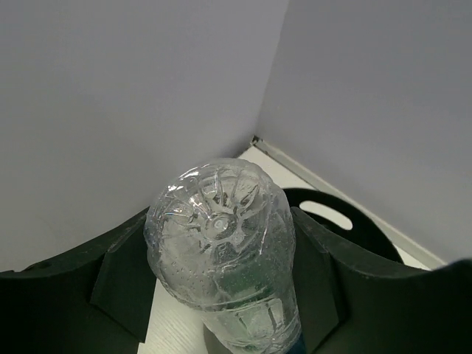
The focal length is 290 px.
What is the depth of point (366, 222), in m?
0.313
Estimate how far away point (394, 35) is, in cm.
41.5
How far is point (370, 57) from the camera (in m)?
0.453
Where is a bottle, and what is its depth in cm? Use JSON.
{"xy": [220, 231], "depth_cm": 11.5}
